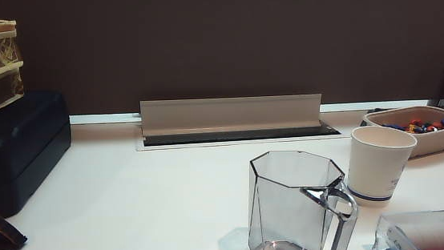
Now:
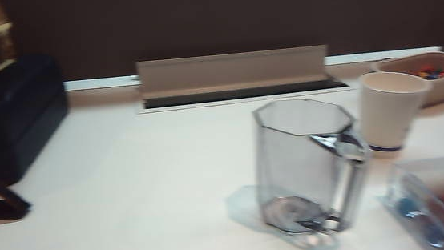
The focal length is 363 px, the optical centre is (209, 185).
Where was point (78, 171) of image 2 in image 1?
[75, 205]
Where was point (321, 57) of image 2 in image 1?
[317, 104]
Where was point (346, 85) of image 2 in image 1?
[339, 132]
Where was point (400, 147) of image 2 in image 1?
[388, 197]
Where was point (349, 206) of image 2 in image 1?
out of view
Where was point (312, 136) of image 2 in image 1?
[304, 189]
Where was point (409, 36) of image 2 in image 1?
[400, 89]
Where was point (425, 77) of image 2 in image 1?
[414, 130]
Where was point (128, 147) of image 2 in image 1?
[126, 183]
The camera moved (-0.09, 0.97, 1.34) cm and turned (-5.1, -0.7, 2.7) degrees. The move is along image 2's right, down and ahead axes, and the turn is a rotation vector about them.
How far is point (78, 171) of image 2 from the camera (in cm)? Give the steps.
Match in image 1: (75, 205)
Lens distortion: small
With the camera's turn undone = (75, 205) rotated by (5.1, 0.7, -2.7) degrees = (81, 179)
Disparity in y = 179 - 171 = 8 px, too small to triangulate
Depth: about 44.2 cm
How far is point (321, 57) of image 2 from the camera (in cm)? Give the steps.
Match in image 1: (317, 104)
Lens distortion: small
With the camera's turn undone = (317, 104) rotated by (5.1, 0.7, -2.7) degrees = (320, 64)
Disparity in y = 64 - 57 = 7 px, too small to triangulate
Depth: about 71.4 cm
